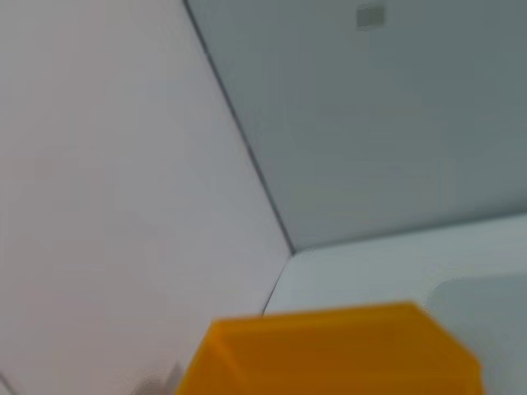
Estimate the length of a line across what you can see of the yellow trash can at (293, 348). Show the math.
Physical span ≈ 21.9 cm
Edges: (198, 348), (466, 348)
Span in the image = 466 - 198 = 268 px
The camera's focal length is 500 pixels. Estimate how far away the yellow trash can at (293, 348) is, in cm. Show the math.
Distance = focal length * physical span / span in the image = 500 * 21.9 / 268 = 40.9 cm
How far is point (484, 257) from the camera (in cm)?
56.9
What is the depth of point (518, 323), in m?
0.475
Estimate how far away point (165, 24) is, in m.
0.583
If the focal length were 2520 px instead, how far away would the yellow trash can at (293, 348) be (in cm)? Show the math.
Distance = focal length * physical span / span in the image = 2520 * 21.9 / 268 = 205.9 cm
